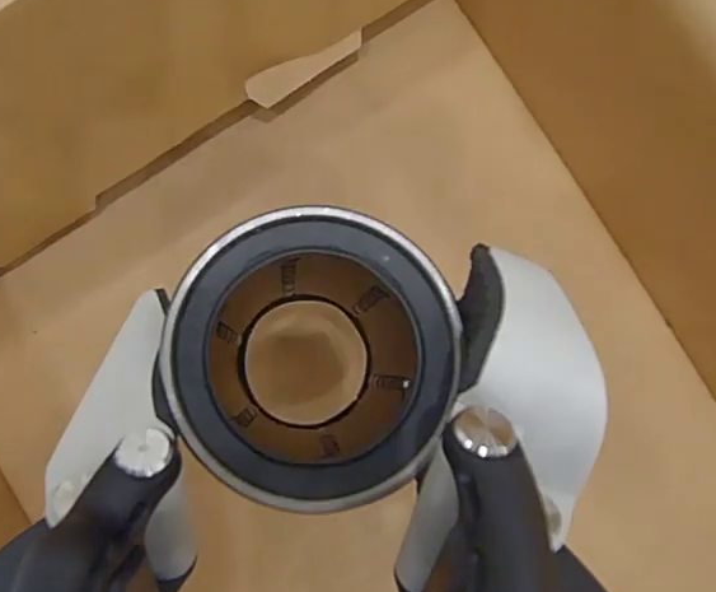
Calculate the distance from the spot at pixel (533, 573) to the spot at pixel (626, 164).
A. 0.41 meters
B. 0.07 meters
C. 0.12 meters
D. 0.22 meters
C
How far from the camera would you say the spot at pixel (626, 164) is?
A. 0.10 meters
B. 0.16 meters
B
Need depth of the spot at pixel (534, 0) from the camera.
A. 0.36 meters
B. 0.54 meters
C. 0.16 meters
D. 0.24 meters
C
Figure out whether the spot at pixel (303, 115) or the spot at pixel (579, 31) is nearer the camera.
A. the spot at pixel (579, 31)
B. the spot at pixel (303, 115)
A
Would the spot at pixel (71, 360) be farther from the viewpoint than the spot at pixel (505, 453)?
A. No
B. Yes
B
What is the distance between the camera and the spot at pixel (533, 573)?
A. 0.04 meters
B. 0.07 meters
B
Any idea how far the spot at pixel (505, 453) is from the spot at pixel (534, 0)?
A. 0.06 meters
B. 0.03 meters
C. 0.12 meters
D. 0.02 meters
C
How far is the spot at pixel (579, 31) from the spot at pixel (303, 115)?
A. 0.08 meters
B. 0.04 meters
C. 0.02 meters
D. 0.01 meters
A
